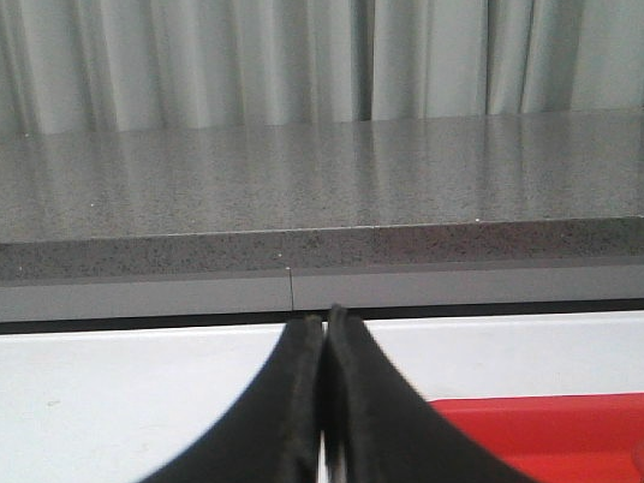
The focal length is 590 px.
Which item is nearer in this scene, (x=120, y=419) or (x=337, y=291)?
(x=120, y=419)

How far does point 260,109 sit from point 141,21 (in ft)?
0.915

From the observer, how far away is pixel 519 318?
0.568 metres

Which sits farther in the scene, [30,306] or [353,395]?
[30,306]

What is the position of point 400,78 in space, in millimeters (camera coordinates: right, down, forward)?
(152, -315, 1130)

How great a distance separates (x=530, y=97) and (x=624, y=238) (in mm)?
654

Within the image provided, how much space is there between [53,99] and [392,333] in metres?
0.923

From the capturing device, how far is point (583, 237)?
0.540m

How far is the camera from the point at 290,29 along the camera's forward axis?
1106 mm

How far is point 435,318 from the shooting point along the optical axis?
577mm

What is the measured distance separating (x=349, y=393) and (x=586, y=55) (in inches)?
47.86

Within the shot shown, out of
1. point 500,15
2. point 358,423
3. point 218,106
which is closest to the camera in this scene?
point 358,423

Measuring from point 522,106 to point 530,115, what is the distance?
7.1 cm

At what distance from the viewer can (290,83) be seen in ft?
3.725

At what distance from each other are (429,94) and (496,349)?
719 mm

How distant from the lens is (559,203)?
57.6 centimetres

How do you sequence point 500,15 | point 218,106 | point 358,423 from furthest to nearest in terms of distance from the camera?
point 218,106 > point 500,15 > point 358,423

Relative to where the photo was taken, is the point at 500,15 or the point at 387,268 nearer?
the point at 387,268

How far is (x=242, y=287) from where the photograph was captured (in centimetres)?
58.2

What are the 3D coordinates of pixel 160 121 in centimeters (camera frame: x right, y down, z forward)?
(-33.0, -24.5, 120.0)

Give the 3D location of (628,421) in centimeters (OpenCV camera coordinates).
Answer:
(19.9, 11.6, 38.9)

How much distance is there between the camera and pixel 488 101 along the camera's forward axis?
44.83 inches

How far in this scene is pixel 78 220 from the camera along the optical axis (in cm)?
61.8
